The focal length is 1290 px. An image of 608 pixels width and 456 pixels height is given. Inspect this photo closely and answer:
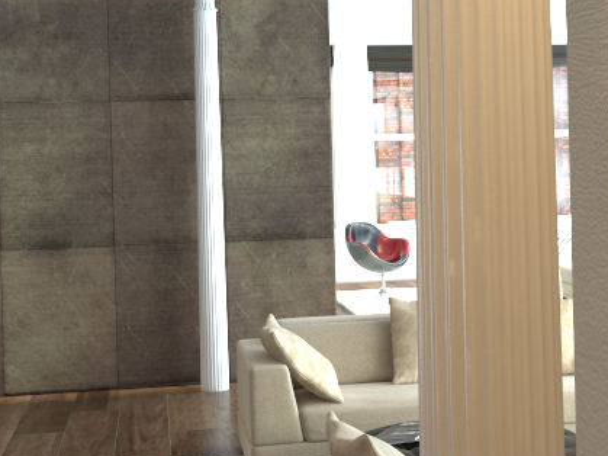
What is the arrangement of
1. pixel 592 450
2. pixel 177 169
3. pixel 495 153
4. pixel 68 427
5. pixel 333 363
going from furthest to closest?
pixel 177 169, pixel 68 427, pixel 333 363, pixel 592 450, pixel 495 153

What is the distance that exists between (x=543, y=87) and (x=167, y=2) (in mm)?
7853

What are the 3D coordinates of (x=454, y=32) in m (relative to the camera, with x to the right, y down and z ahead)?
(0.17, -0.22, 1.44)

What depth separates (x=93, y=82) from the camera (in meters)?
9.05

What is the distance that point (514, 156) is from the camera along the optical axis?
1.44 meters

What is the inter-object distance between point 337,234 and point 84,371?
733 cm

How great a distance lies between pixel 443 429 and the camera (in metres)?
1.47

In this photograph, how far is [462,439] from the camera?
1.46 meters

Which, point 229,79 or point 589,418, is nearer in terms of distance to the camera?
point 589,418

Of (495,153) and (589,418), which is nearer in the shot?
(495,153)

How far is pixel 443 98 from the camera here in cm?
145

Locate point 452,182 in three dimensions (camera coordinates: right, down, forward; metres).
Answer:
(0.17, -0.05, 1.45)

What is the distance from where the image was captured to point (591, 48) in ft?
6.25

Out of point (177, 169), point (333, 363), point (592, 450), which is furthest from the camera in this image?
point (177, 169)

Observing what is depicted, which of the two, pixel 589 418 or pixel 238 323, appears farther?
pixel 238 323

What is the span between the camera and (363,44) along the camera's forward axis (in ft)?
52.8

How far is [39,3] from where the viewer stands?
8.98m

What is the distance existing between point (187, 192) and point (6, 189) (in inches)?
47.8

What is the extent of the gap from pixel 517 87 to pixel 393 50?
15.1m

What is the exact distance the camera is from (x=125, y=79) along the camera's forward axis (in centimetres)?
908

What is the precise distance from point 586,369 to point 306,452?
14.3 ft

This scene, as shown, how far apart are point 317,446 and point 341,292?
870 cm

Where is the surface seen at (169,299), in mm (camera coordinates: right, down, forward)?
(-935, 499, 9189)
